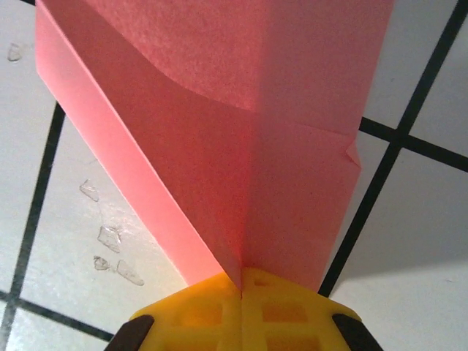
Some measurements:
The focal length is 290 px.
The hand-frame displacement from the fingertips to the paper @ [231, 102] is zero centimetres left, six centimetres up and two centimetres forward.
